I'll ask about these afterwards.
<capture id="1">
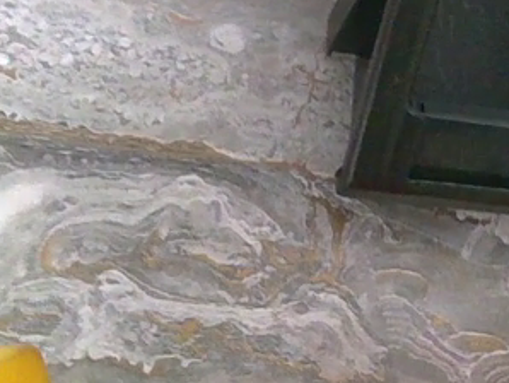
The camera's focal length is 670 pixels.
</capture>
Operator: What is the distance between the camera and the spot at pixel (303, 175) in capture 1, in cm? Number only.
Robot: 19.4
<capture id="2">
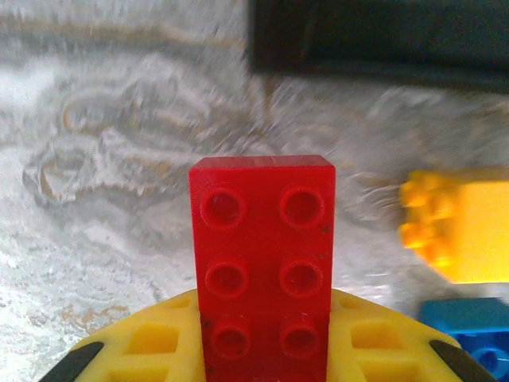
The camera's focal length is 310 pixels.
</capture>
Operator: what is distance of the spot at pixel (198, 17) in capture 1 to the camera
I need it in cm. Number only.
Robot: 20.3
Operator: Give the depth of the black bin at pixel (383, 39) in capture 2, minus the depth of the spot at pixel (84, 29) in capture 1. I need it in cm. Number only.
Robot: -8.6
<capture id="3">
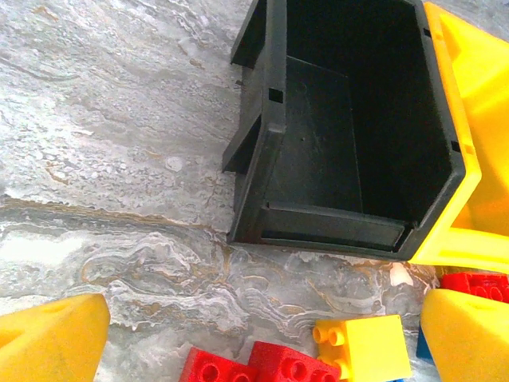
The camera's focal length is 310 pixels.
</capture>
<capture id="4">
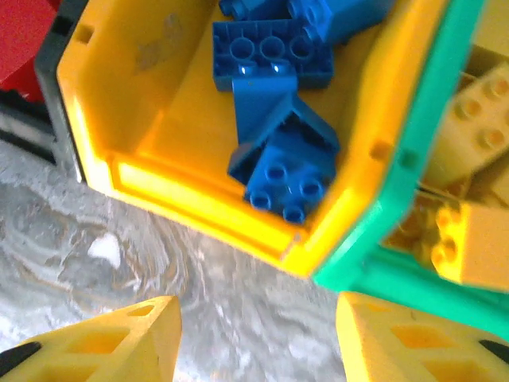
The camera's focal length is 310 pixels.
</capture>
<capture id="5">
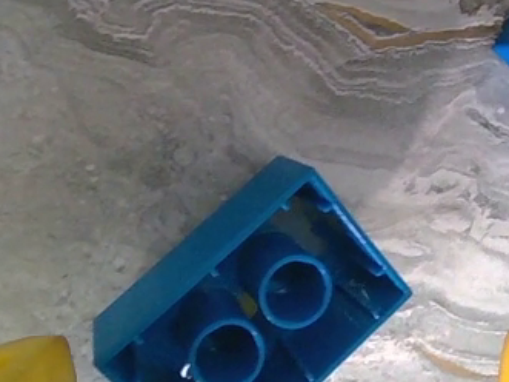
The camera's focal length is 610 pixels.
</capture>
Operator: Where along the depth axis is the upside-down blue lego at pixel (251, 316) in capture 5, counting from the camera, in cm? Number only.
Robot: 11.7
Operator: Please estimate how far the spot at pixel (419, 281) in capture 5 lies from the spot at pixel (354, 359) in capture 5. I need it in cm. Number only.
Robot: 2.3
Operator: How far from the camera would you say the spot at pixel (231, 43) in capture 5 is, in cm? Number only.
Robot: 11.8
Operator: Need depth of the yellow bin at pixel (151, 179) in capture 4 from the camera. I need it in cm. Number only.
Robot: 14.3
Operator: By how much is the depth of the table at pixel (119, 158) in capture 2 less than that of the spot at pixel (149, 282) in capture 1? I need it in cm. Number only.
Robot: 6.1
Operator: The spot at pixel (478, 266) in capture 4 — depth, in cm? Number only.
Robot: 12.0
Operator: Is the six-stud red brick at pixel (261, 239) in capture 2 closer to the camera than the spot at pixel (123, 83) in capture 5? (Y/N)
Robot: Y
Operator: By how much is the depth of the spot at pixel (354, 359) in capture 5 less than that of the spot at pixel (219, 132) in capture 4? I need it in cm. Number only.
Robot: 4.7
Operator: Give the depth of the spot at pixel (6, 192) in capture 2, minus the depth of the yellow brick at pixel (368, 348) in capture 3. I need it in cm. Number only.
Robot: -4.6
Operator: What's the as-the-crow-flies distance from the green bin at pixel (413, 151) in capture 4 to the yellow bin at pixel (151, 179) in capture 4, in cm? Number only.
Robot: 10.9
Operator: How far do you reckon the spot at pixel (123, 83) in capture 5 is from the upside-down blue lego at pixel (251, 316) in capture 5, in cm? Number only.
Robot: 5.0
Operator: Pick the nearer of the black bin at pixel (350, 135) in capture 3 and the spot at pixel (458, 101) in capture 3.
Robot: spot at pixel (458, 101) in capture 3
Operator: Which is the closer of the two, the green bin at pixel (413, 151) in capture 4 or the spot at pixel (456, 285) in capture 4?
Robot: green bin at pixel (413, 151) in capture 4
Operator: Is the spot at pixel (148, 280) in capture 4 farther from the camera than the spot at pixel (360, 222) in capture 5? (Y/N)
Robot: Y
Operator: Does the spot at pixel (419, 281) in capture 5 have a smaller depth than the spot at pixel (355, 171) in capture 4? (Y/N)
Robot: N
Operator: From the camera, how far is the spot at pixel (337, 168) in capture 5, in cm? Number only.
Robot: 12.9
